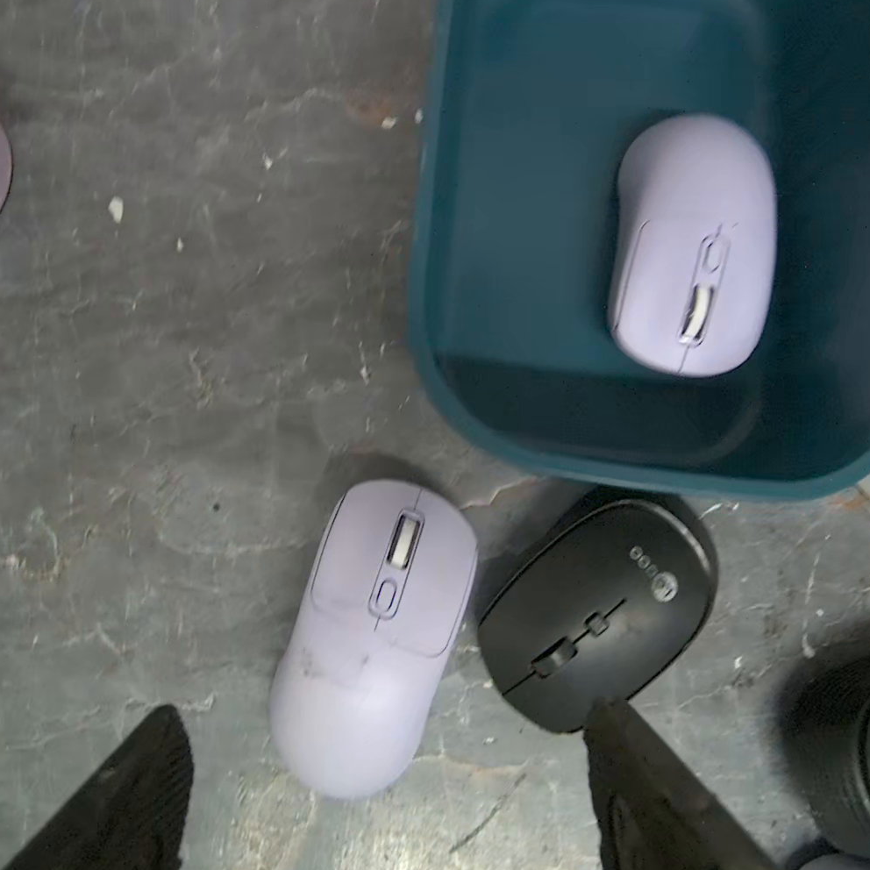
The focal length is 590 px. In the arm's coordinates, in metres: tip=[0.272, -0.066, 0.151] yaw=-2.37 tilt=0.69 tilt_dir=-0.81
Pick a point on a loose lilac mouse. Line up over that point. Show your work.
Loose lilac mouse: at (374, 638)
Where the gripper would land: (389, 646)
Error right in the picture ≈ -0.005 m
Error up in the picture ≈ 0.002 m
Picture right, in the arm's axes = (cos(yaw), sin(yaw)) = (cos(-2.37), sin(-2.37)) = (-0.717, -0.697)
Picture up, in the arm's axes = (-sin(yaw), cos(yaw)) = (0.697, -0.717)
Move = error right × picture right + error up × picture up = -0.005 × (-0.717, -0.697) + 0.002 × (0.697, -0.717) = (0.005, 0.002) m
Goal = tip + move = (0.272, -0.066) + (0.005, 0.002) = (0.277, -0.064) m
Distance to move = √(0.005² + 0.002²) = 0.005 m
Lined up before the move (within 0.02 m)? 0.005 < 0.02, so yes
